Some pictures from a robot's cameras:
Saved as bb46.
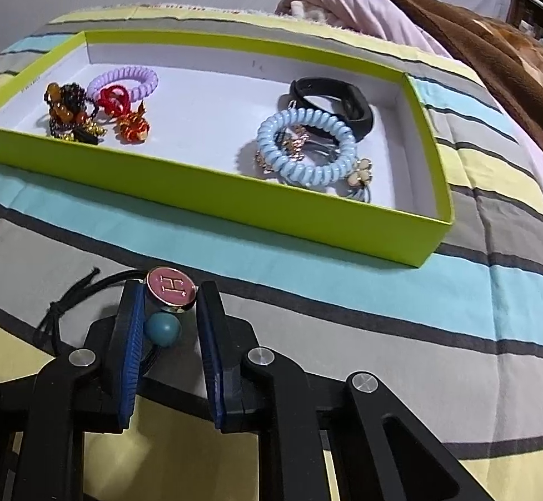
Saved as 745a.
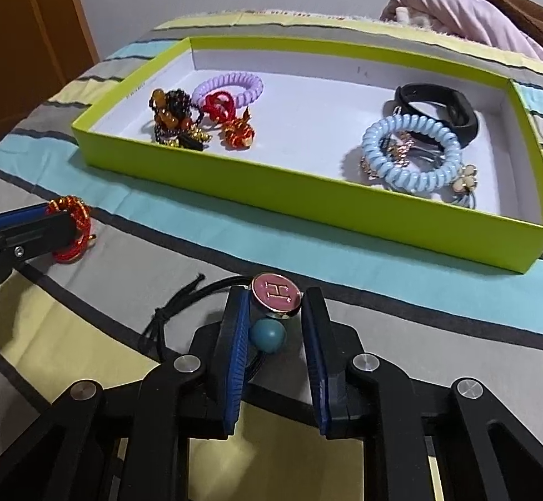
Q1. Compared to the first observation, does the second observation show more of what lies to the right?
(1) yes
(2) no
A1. (2) no

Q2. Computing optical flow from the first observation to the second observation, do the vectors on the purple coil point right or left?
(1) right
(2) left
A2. (1) right

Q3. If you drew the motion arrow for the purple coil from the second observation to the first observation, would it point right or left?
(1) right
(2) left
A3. (2) left

